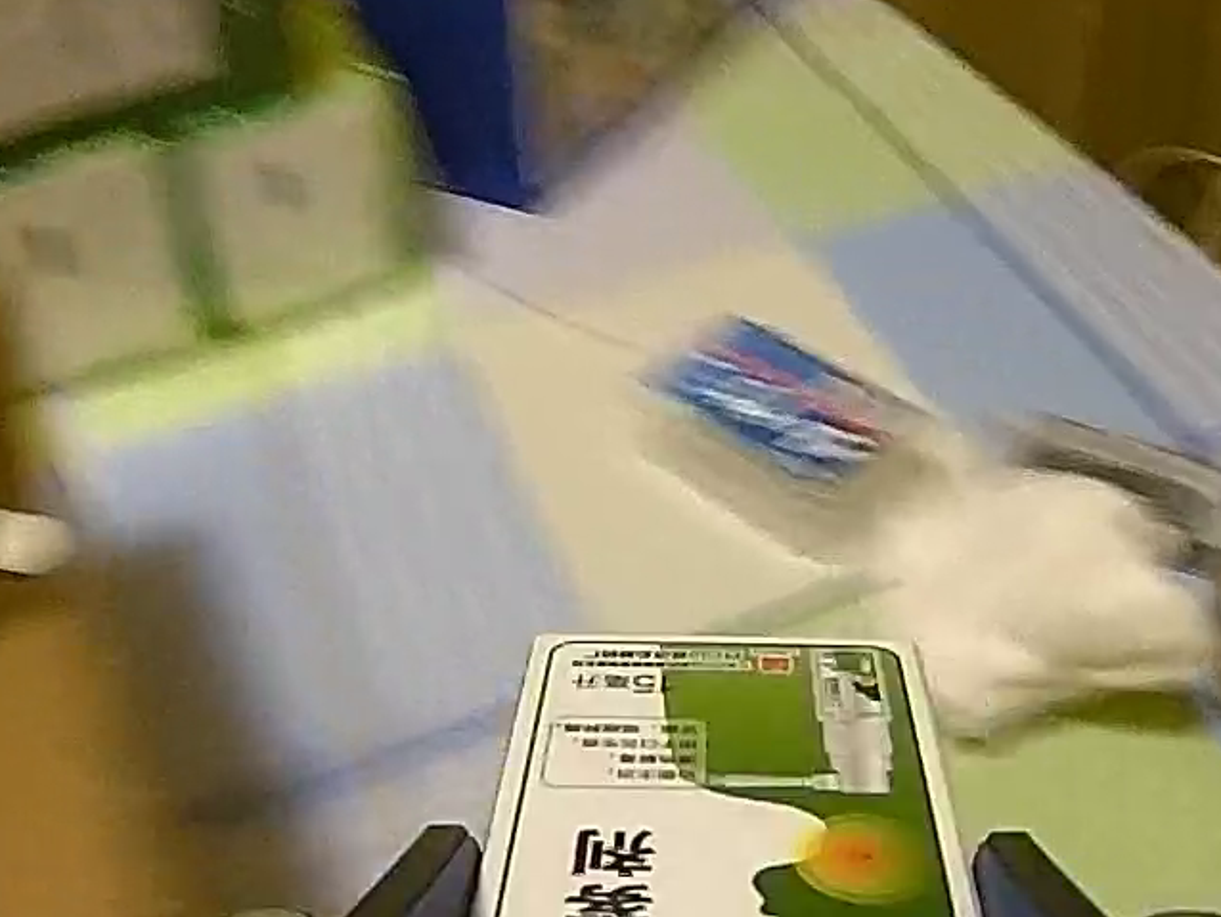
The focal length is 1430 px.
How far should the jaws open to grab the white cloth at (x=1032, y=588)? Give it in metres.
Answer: 0.084 m.
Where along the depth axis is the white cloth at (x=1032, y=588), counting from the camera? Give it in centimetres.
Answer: 38.8 cm.
